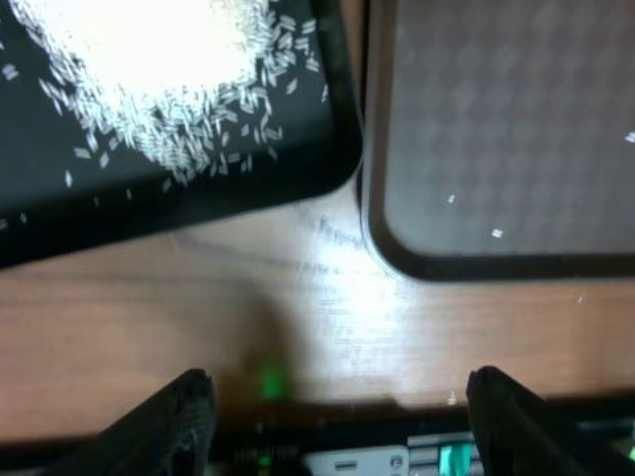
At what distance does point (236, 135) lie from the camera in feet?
0.719

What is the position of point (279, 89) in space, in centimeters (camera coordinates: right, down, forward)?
(-1.8, -7.2, 21.0)

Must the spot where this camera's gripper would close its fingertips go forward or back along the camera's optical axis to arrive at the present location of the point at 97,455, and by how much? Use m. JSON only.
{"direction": "back", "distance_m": 0.035}

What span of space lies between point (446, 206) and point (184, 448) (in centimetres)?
19.5

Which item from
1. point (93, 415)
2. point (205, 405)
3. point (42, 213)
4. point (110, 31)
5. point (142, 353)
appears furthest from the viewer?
point (93, 415)

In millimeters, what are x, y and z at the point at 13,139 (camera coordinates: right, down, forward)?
(-149, -48, 216)

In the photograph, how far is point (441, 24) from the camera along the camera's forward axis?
0.199m

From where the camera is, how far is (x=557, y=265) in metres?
0.257

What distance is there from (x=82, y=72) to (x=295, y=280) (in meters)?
0.153

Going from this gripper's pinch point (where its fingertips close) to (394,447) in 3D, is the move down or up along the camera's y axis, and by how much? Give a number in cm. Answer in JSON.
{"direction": "down", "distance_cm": 11.5}

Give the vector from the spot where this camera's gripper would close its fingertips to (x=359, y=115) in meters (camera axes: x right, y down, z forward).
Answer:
(0.015, -0.089, 0.098)

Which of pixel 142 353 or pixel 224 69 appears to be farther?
pixel 142 353

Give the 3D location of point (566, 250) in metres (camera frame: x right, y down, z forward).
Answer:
(0.154, 0.008, 0.256)

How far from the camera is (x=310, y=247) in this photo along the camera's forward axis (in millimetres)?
253

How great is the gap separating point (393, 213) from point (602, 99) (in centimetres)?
12.4

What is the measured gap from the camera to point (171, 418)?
77 millimetres

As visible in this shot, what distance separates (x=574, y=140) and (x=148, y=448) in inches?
9.64

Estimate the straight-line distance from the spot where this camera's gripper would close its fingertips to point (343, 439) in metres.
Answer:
0.239

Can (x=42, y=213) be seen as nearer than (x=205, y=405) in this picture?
No

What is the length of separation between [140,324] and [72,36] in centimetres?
16.4

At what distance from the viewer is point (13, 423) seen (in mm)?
306

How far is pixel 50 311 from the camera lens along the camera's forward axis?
0.265 metres

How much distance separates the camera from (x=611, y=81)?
0.699ft

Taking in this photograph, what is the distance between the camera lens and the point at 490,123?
220mm

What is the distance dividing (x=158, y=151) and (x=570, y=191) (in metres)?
0.227

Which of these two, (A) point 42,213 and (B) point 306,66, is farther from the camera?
(A) point 42,213

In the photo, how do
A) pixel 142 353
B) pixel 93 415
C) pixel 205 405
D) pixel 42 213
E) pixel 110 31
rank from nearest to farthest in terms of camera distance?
pixel 205 405 → pixel 110 31 → pixel 42 213 → pixel 142 353 → pixel 93 415
